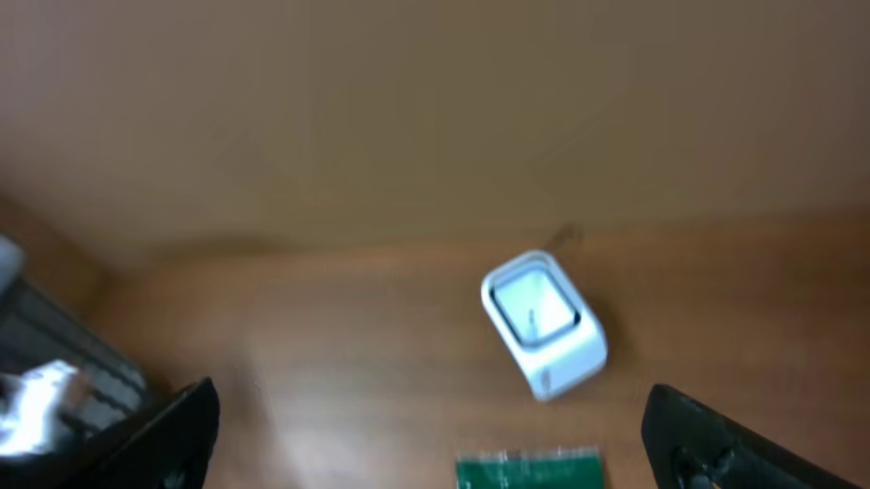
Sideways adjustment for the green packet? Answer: 125 mm right
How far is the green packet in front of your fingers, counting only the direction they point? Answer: 219 mm
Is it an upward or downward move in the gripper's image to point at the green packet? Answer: down
